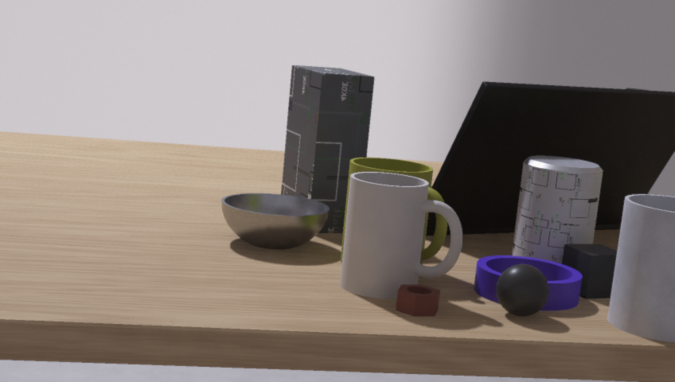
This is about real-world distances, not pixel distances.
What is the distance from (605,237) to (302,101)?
39.1 cm

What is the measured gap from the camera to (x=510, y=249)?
1117 mm

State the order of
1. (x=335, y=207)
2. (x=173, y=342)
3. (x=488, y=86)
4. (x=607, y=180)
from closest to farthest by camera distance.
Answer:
(x=173, y=342) → (x=488, y=86) → (x=335, y=207) → (x=607, y=180)

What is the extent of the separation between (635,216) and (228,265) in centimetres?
35.2

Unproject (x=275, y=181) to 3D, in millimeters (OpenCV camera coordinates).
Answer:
(-82, -13, 1387)

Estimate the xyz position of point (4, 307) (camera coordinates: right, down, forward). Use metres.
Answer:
(-0.241, 0.085, 0.770)

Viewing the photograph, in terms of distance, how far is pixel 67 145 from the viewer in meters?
1.515

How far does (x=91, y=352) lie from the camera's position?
2.485ft

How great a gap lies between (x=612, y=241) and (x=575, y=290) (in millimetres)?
318

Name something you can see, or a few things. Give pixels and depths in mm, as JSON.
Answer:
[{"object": "cube", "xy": [592, 267], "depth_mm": 943}, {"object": "laptop", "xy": [555, 129], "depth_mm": 1110}]

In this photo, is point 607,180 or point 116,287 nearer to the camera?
point 116,287

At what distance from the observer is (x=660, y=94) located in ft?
3.742

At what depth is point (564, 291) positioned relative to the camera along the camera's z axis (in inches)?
35.44

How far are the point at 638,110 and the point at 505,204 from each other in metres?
0.174

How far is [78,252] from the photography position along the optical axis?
0.941 metres

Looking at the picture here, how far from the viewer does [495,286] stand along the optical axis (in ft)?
2.975

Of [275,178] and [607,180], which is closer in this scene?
[607,180]

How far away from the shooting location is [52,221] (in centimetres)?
104.7
